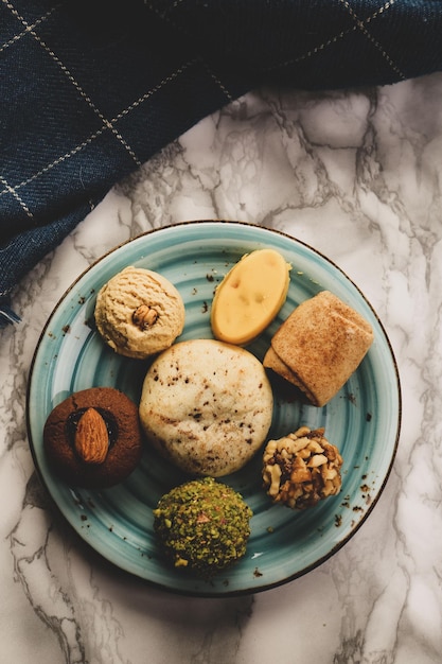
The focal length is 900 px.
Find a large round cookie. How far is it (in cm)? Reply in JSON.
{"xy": [207, 406], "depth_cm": 43.6}
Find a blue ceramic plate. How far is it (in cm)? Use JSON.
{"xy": [155, 476], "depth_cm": 45.0}
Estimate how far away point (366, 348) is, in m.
0.442
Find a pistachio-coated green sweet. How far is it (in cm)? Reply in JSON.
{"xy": [202, 526], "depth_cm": 40.8}
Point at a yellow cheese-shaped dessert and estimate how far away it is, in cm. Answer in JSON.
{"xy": [249, 296], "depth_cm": 44.1}
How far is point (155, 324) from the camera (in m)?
0.433
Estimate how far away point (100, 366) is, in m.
0.450
